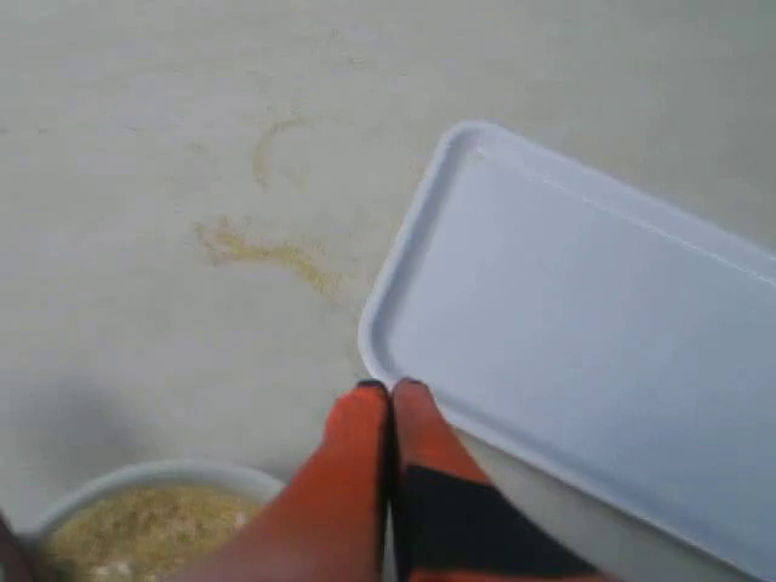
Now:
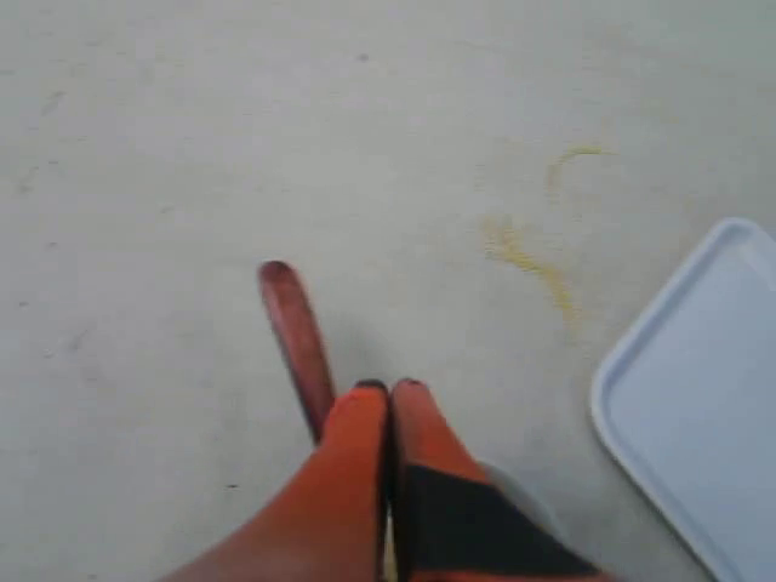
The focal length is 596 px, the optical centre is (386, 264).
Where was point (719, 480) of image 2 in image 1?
[529, 369]
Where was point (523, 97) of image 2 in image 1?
[207, 101]
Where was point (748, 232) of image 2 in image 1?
[478, 130]
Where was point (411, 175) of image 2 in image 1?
[99, 221]
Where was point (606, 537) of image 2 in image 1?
hidden
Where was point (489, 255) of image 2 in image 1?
[212, 262]
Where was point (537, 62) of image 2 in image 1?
[213, 64]
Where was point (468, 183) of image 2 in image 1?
[169, 204]
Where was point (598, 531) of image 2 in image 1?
hidden
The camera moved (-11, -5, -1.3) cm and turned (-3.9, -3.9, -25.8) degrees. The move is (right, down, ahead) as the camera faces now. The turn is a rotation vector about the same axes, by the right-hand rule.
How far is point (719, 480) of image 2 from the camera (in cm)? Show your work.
Match in image 1: (529, 369)
Lens distortion: small
Without the rotation = (529, 369) rotated by (3.9, 3.9, 25.8) degrees = (517, 391)
Shift in x = 517 - 719 = -202 px
Pixels from centre = 517 - 386 = 131 px
Depth = (focal length * move right - pixels from centre * move ahead) / shift = (596 * (-11) - 131 * (-1.3)) / (-202) = (-6556 - (-170.3)) / (-202) = -6385.7 / (-202) = 31.6 cm
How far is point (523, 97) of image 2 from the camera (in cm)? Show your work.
Match in image 1: (207, 101)
Lens distortion: small
Without the rotation = (207, 101) rotated by (3.9, 3.9, 25.8) degrees = (343, 6)
Shift in x = 343 - 523 = -180 px
Pixels from centre = 343 - 386 = -43 px
Depth = (focal length * move right - pixels from centre * move ahead) / shift = (596 * (-11) - (-43) * (-1.3)) / (-180) = (-6556 - 55.9) / (-180) = -6611.9 / (-180) = 36.7 cm
